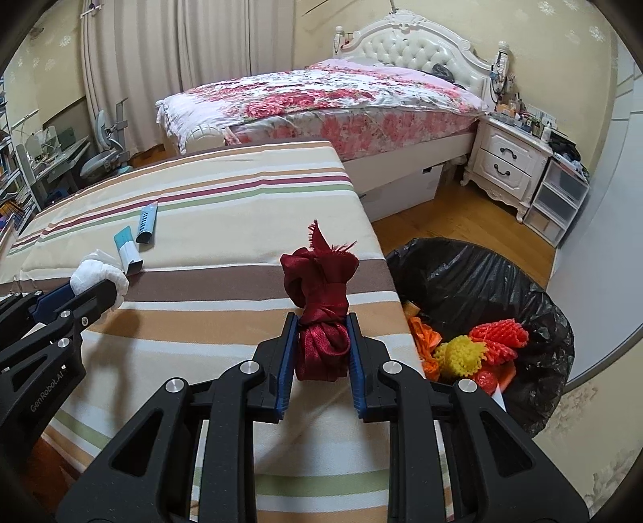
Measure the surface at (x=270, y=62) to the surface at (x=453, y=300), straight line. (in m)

3.181

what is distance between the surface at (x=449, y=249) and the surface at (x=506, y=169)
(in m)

1.432

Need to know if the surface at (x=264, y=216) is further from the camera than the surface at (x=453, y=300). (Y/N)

N

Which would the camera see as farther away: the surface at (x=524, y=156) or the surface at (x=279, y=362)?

surface at (x=524, y=156)

